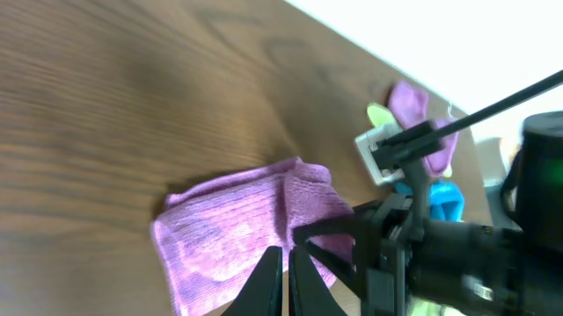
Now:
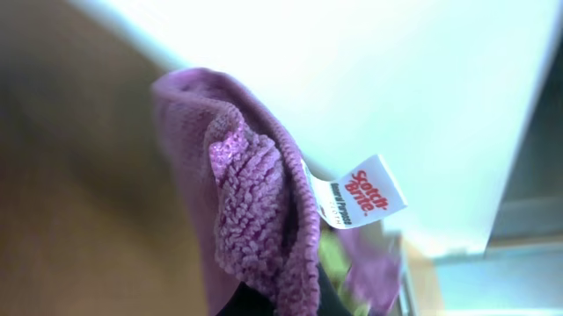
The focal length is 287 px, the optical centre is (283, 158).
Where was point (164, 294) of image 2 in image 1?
[212, 110]
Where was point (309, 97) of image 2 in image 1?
out of view
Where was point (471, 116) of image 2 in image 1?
out of view
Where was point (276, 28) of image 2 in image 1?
out of view
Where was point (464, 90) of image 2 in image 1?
out of view
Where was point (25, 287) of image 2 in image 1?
[126, 82]
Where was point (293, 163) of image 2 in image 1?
moved
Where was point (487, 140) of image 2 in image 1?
out of view
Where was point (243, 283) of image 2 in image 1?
on the gripper
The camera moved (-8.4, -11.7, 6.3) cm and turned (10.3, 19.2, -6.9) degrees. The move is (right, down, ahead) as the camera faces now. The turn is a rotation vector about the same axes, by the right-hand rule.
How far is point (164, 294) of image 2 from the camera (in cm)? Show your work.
Match in image 1: (212, 110)
Lens distortion: small
Corrected for the turn = (212, 110) rotated by (-10.3, -19.2, 6.9) degrees = (103, 144)
Shift in y = 144 - 294 = -150 px
Pixels from centre = 144 - 158 = -14 px
Depth = (focal length · move down - pixels from centre · move ahead) / shift = (287 · (-11.7) - (-14) · 6.3) / (-150) = (-3357.9 - (-88.2)) / (-150) = -3269.7 / (-150) = 21.8 cm
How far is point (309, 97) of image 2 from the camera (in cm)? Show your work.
Match in image 1: out of view, so can't triangulate
Depth ≈ 40.1 cm
